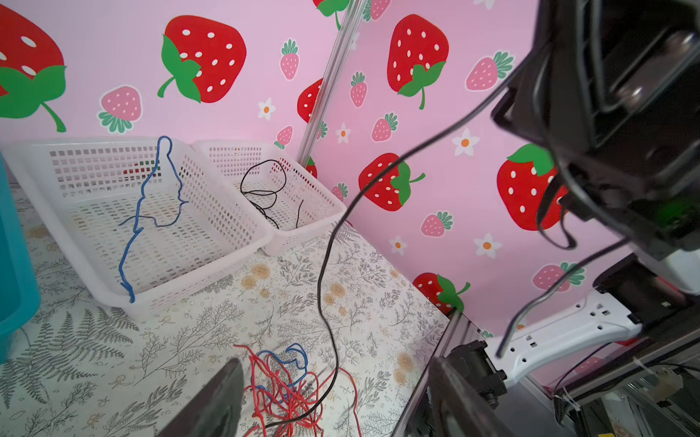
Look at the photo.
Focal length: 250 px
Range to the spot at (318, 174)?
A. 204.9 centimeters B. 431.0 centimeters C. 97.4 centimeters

C

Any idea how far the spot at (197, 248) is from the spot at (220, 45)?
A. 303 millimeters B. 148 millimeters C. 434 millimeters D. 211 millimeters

C

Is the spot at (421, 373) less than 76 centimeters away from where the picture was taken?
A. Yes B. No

A

